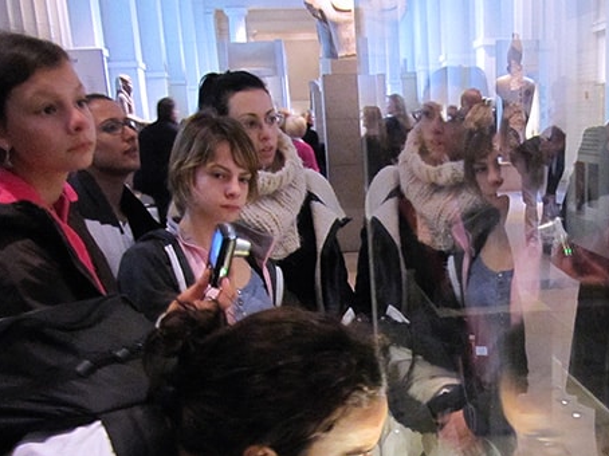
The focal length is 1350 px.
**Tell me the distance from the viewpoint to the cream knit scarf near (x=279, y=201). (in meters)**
3.79

